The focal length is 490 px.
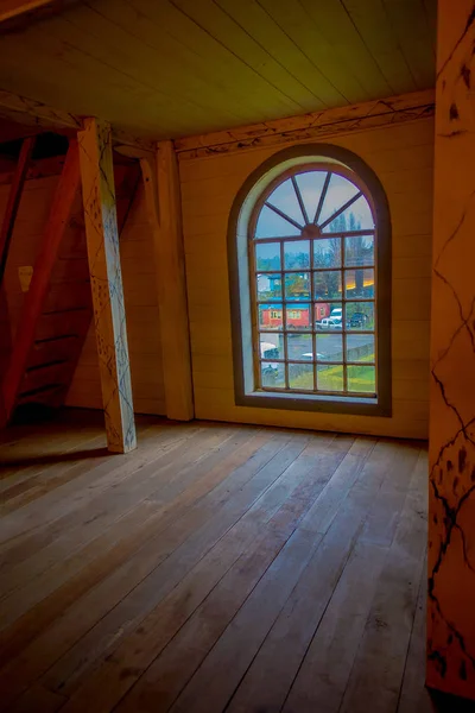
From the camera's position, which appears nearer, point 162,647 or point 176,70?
point 162,647

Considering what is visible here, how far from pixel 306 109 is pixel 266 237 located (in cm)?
98

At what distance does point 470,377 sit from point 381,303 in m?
2.29

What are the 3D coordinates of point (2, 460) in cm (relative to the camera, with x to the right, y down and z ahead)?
(-173, 76, 360)

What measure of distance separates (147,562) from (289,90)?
2.75 m

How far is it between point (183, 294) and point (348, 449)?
1870mm

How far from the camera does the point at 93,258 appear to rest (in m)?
3.44

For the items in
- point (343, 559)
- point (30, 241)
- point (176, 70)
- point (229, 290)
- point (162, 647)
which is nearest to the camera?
point (162, 647)

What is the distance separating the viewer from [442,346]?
1314 millimetres

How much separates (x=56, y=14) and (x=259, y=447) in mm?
2740

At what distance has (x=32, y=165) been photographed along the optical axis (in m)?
4.60

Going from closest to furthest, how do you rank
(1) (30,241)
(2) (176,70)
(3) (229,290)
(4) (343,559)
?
(4) (343,559) < (2) (176,70) < (3) (229,290) < (1) (30,241)

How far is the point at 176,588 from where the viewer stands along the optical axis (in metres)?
1.99

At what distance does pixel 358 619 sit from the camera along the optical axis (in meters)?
1.77

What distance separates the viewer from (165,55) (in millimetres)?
2377

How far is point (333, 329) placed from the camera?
3.85 metres

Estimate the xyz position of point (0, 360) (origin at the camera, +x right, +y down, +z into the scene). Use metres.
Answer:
(-2.49, 0.04, 5.14)

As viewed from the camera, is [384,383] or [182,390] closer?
[384,383]

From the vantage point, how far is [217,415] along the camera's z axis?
4.25 metres

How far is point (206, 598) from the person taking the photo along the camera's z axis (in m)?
1.93

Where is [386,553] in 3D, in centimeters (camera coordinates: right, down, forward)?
(66, 87, 216)

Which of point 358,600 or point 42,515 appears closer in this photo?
point 358,600

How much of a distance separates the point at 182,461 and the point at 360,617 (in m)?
1.80
